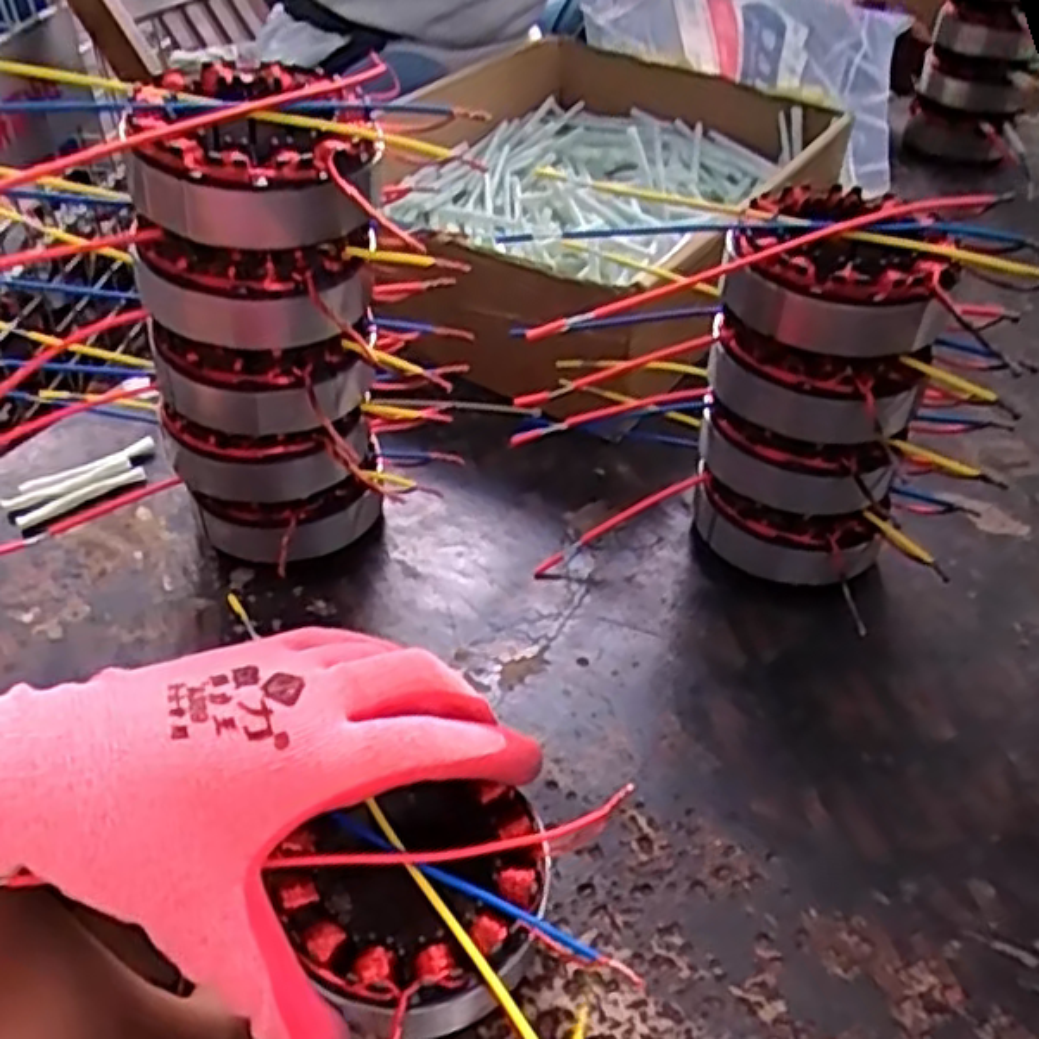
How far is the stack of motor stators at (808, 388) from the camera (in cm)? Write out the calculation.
Edge pixels: (835, 187), (813, 586)
Real size ≈ 17.0 cm
Size in pixels = sqrt((835 - 813)^2 + (586 - 187)^2) = 400 px
Focal length ≈ 980 px
Depth = focal length * real size / size in pixels = 980 * 17.0 / 400 = 41.6 cm
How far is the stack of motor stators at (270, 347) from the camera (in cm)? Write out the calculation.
Edge pixels: (261, 64), (267, 564)
Real size ≈ 20.4 cm
Size in pixels = sqrt((267 - 261)^2 + (564 - 64)^2) = 500 px
Depth = focal length * real size / size in pixels = 980 * 20.4 / 500 = 40.0 cm
